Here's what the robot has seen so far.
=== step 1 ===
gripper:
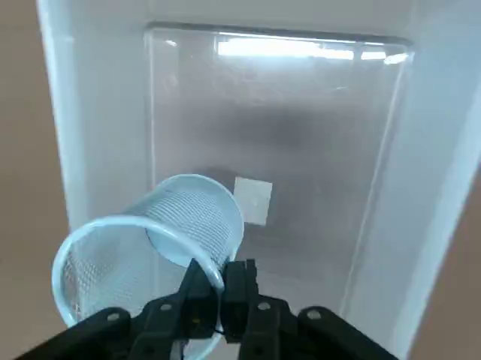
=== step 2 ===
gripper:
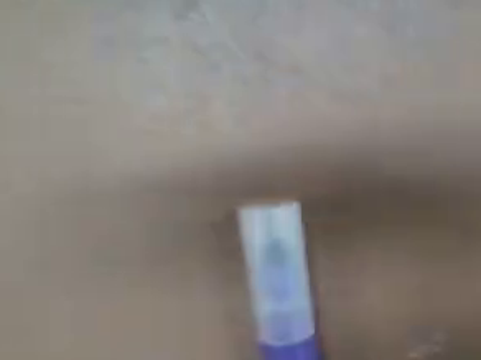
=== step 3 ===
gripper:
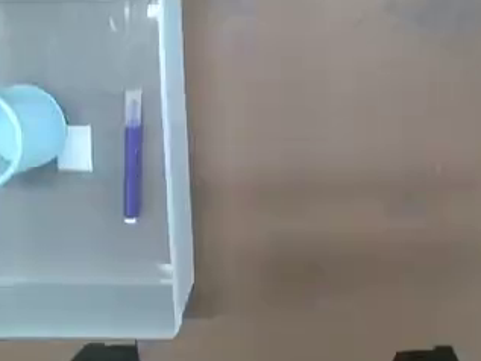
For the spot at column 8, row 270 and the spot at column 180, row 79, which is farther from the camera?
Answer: the spot at column 8, row 270
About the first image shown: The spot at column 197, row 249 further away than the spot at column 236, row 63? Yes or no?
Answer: no
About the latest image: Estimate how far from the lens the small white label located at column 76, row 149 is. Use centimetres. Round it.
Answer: about 61cm
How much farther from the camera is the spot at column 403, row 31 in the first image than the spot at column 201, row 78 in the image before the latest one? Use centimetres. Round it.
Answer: 5cm
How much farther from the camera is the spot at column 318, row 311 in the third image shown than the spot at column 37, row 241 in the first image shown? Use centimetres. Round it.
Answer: 28cm
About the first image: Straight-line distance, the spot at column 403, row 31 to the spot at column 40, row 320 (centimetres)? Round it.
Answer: about 52cm
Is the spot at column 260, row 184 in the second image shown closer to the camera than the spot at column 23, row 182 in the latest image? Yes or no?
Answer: yes
